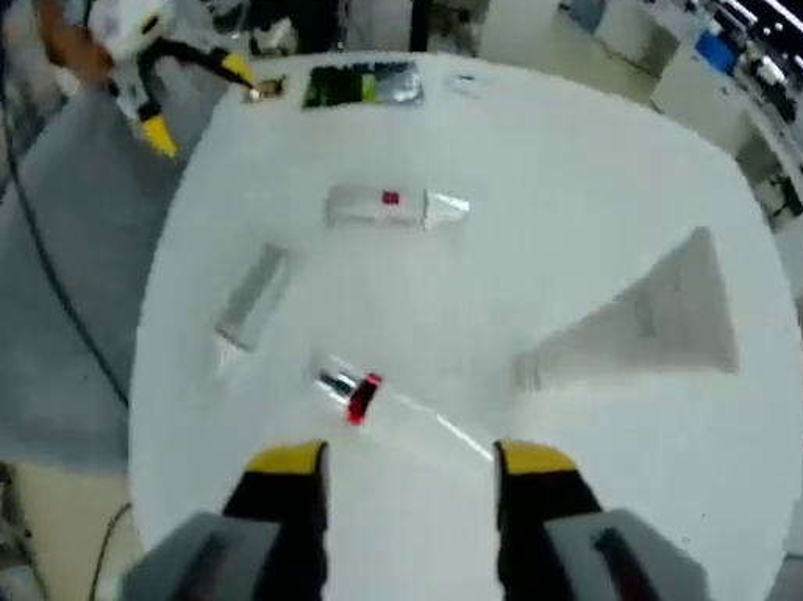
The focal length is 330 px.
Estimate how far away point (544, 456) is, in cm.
8.6
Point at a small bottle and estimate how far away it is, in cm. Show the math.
Pixel: (424, 208)
Edge pixels: (327, 204), (467, 208)
Size in the image = √((467 - 327)² + (208 - 204)²) = 140 px
Actual size ≈ 12.1 cm
Distance = focal length · actual size / size in the image = 330 · 12.1 / 140 = 28.5 cm
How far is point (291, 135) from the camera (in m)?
0.32
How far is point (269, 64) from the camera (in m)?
0.38
